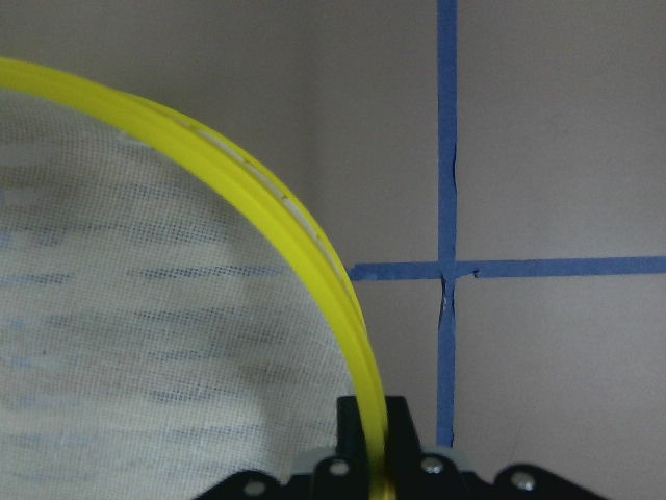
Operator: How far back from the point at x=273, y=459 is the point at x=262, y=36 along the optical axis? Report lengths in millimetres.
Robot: 72
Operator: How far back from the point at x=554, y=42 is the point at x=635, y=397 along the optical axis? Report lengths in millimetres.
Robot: 38
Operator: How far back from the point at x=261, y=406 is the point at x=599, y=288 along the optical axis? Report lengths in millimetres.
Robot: 107
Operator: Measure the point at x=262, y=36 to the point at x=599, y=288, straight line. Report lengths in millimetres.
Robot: 226
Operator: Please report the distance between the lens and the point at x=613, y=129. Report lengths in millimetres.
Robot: 254
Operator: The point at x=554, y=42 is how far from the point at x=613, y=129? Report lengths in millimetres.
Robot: 56
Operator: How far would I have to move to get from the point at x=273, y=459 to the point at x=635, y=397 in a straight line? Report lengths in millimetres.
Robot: 230
